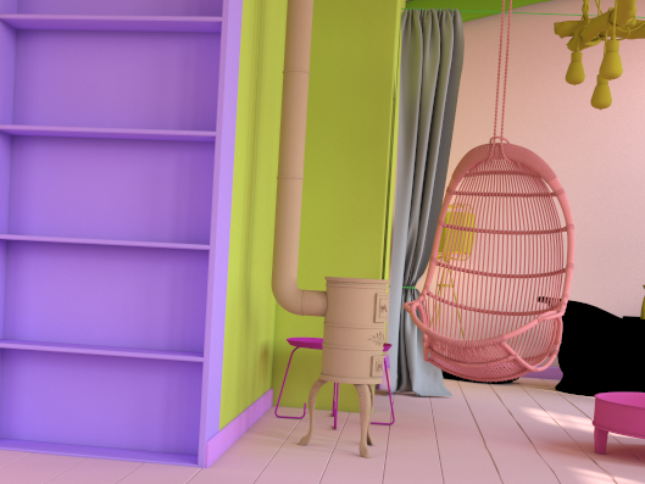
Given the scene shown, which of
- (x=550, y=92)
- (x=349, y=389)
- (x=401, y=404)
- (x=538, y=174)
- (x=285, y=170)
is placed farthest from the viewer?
(x=550, y=92)

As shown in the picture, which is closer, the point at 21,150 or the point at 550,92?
the point at 21,150

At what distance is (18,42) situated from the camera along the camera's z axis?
4.82 m

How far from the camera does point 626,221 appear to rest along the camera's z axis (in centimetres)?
972

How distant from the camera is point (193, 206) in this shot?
186 inches

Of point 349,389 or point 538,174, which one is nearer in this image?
point 538,174

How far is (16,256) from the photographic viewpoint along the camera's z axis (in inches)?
189

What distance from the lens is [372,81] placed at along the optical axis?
6.65 meters

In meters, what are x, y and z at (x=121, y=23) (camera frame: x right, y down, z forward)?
(-0.86, -0.93, 4.62)

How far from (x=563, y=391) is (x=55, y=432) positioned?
4.95 meters

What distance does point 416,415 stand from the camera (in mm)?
6658

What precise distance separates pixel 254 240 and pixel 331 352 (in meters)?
0.80

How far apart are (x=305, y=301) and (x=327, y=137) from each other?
5.70 feet

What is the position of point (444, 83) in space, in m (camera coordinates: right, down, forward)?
(0.86, -1.12, 7.94)

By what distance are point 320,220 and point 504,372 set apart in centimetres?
150

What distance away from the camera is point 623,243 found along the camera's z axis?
31.9ft

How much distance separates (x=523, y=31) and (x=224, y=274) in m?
5.89

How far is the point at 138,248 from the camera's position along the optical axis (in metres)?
4.75

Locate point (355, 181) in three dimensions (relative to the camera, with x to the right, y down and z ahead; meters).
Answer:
(0.19, -0.37, 6.64)

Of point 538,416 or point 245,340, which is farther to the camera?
point 538,416

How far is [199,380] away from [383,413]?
2162mm

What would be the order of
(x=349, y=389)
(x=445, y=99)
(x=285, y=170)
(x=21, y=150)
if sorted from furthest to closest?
(x=445, y=99) → (x=349, y=389) → (x=285, y=170) → (x=21, y=150)

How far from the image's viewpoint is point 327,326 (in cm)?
517
